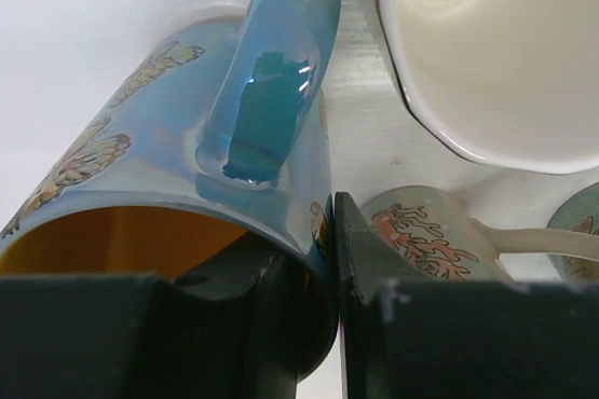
Estimate how far the blue mug at <153, 135> sits to the left or right of the gripper tips. A rough figure will do. Tell me briefly.
Maybe 0.04 m left.
Estimate how far the coral-patterned mug at <429, 230> sits to the left or right of the gripper tips. A rough figure will do. Tell me briefly.
Maybe 0.05 m right.
Estimate how far the pale mug at <531, 27> sits to the left or right of the gripper tips. A rough figure will do. Tell me briefly.
Maybe 0.07 m right.
How far is the handle at <274, 70> from where the fingertips are? A rough figure will do. Tell me briefly.
Estimated at 0.07 m.
How far ahead along the tool axis is the pale mug at <531, 27> from the TCP? A rough figure will do. Tell me briefly.
0.04 m along the approach axis.
